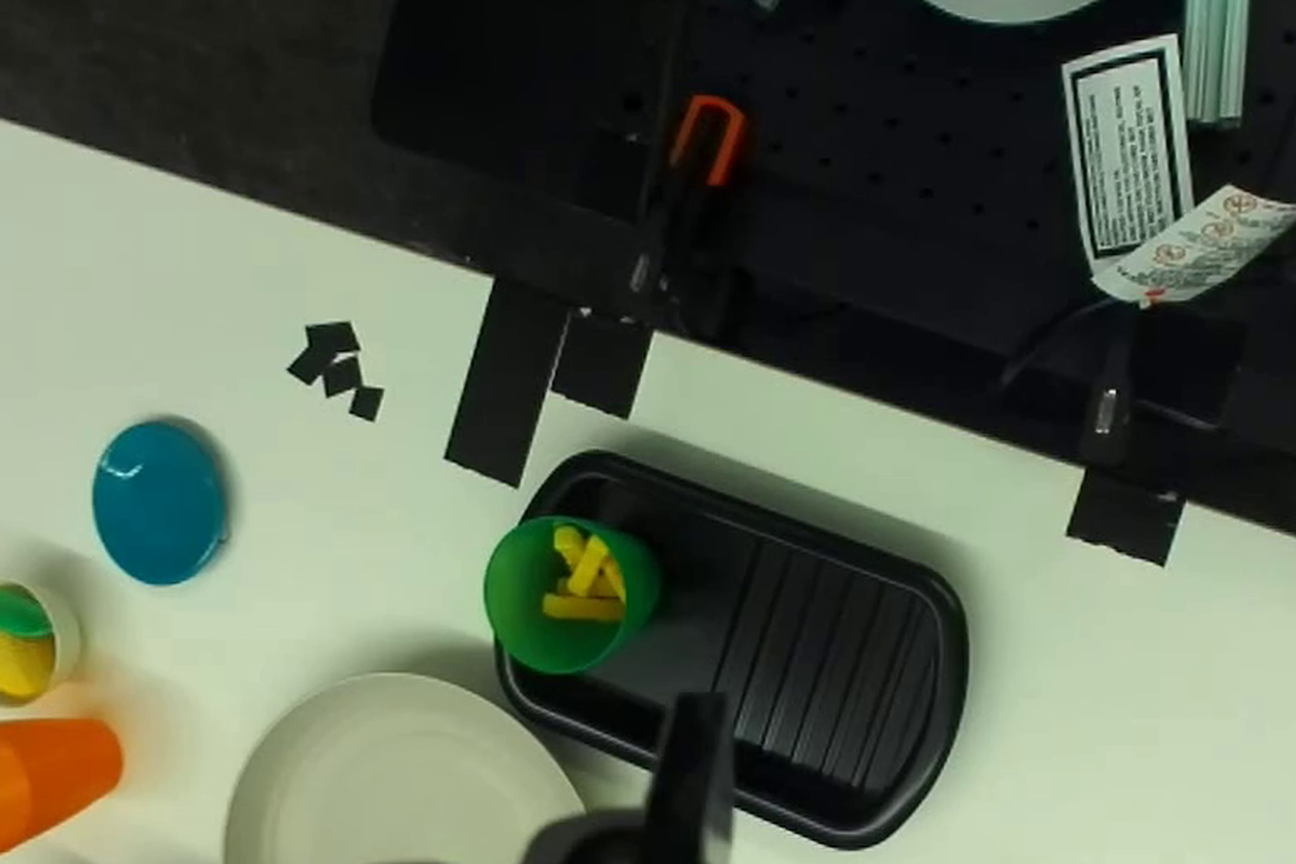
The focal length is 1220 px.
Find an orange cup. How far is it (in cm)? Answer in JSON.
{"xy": [20, 784], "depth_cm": 70.1}
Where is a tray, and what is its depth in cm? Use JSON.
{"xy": [839, 658], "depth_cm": 63.7}
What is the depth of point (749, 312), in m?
0.670
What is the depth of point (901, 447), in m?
0.619
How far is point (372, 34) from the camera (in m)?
1.589
